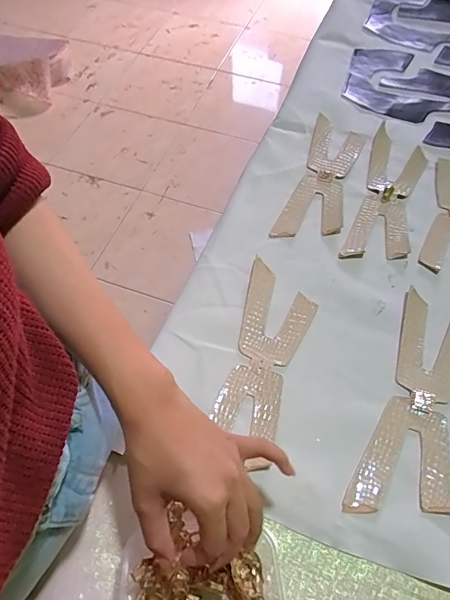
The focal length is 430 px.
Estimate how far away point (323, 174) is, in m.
0.575
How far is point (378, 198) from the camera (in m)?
0.556
